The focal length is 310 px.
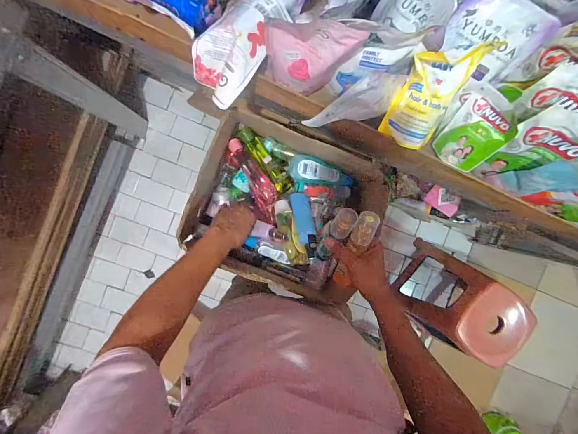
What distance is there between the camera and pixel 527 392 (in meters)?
1.629

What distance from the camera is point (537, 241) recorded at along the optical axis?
100.3 cm

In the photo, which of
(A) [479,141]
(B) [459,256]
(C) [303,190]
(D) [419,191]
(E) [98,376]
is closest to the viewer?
(E) [98,376]

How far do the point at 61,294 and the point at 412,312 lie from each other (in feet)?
4.664

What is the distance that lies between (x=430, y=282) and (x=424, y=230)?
9.93 inches

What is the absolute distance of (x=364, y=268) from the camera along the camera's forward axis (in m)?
0.526

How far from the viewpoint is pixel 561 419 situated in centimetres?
159.6

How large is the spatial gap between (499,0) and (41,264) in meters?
1.314

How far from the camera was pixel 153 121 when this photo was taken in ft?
4.178

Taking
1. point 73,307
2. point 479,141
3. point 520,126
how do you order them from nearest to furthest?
point 520,126, point 479,141, point 73,307

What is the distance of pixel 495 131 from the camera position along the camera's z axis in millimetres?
504

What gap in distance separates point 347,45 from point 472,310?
97.2cm

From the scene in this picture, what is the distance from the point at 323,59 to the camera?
0.443 meters

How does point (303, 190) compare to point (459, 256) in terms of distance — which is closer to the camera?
point (303, 190)

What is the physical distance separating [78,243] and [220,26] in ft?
3.399

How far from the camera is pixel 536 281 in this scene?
159.2 cm

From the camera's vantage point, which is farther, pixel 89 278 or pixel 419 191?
pixel 89 278

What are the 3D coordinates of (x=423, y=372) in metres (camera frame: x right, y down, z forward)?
(0.204, 0.235, 0.466)

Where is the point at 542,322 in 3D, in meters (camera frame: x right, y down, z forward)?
(1.349, 0.560, 1.634)

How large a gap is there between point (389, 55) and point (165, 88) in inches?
44.02

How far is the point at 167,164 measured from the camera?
50.83 inches

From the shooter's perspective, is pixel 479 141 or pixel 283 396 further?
pixel 479 141

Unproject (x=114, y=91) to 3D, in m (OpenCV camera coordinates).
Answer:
(-0.576, -0.413, 1.014)
